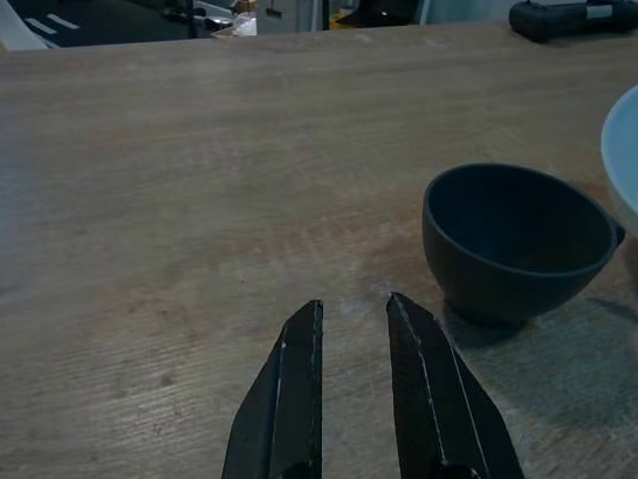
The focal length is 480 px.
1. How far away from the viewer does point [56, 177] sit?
36.1 centimetres
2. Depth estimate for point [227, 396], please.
22.2 centimetres
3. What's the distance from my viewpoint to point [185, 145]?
40.7 centimetres
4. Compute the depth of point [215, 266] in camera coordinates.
29.3 centimetres
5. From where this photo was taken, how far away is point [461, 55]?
60.9 centimetres
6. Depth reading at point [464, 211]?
27.7 centimetres
